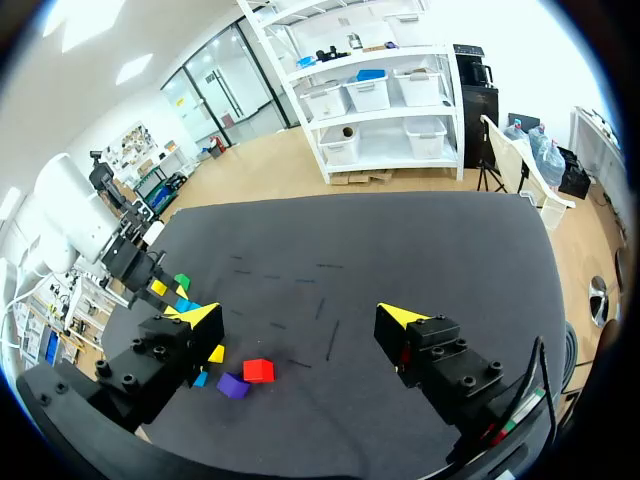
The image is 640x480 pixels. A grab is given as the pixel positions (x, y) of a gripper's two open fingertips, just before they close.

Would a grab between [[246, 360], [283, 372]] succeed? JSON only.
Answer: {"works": true}

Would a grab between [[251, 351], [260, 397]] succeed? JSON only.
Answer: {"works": true}

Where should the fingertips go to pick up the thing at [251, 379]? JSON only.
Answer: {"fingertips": [[261, 390], [262, 355]]}

